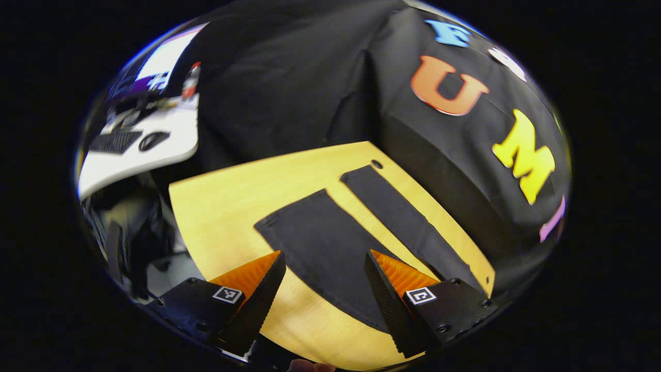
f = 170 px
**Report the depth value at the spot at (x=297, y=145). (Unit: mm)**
843 mm

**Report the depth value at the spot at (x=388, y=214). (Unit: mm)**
374 mm

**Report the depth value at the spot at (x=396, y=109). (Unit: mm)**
589 mm

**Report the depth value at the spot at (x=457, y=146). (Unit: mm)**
481 mm

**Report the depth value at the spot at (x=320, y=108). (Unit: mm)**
724 mm

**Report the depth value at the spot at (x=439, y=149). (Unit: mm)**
534 mm

